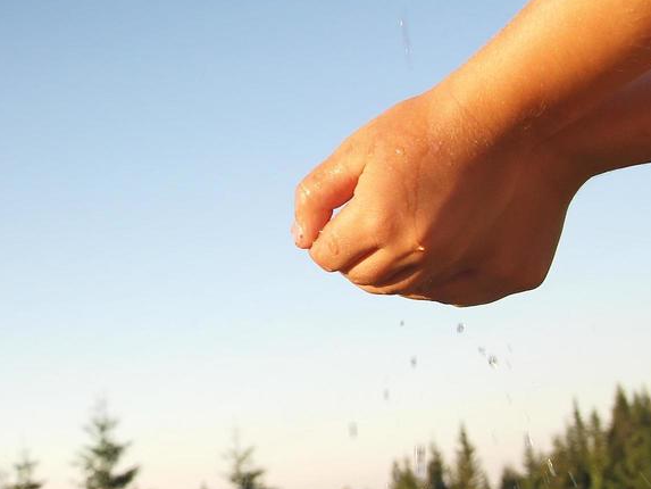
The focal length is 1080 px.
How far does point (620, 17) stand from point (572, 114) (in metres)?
0.19

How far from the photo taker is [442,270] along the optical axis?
122 cm

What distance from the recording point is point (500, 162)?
1.16m

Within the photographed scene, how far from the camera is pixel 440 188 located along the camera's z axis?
1.13 metres

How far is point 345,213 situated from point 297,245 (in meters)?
0.12

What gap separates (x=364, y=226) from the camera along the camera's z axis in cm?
112

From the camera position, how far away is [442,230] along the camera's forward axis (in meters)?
1.16

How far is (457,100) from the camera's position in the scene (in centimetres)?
111

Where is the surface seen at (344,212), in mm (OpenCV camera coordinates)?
(18, -35, 1144)

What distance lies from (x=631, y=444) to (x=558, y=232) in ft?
121

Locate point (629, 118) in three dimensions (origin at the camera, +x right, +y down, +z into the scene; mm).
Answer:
(326, -140, 1252)

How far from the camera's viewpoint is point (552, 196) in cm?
130

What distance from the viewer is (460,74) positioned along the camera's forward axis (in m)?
1.12

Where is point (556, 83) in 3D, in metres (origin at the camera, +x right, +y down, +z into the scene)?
(0.21, -0.15, 1.05)

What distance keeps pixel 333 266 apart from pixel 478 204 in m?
0.16

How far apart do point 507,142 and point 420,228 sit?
4.9 inches

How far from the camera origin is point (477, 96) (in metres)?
1.09

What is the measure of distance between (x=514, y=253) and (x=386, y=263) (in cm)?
20
